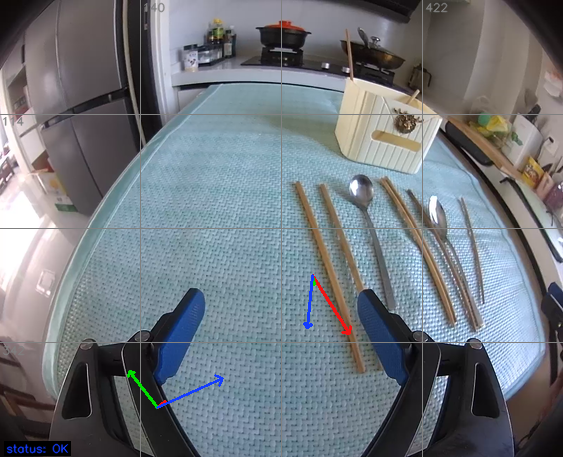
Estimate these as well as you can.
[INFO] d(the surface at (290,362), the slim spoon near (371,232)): 168mm
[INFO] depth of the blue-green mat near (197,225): 228mm
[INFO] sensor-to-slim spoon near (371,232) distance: 238mm
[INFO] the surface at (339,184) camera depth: 294mm
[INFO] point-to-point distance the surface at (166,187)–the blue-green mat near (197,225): 91mm
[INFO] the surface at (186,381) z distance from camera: 128mm
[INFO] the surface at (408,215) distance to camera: 258mm
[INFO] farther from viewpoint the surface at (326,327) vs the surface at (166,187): The surface at (166,187)
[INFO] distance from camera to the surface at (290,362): 148mm
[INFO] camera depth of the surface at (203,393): 124mm
